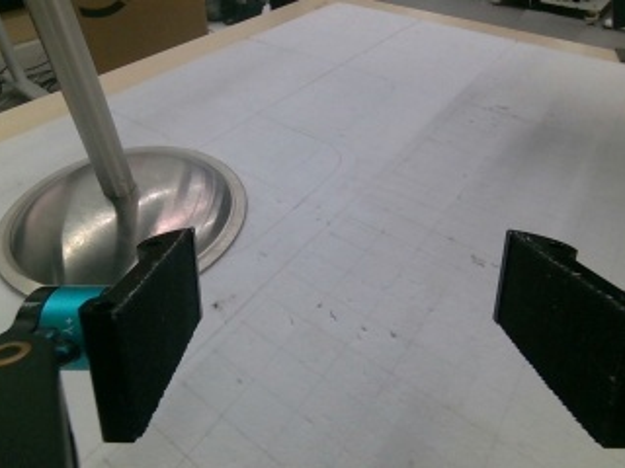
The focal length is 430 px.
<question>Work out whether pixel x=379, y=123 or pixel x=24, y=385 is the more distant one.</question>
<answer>Pixel x=379, y=123</answer>
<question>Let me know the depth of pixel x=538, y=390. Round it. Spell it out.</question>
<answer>Nineteen centimetres</answer>
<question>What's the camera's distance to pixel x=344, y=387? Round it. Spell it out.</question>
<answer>Nineteen centimetres</answer>
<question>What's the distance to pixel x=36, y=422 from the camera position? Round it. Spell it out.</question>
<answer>Five centimetres</answer>
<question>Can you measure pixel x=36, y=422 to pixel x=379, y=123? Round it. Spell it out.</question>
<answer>Thirty-four centimetres</answer>
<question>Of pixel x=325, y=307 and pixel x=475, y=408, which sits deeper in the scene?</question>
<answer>Pixel x=325, y=307</answer>
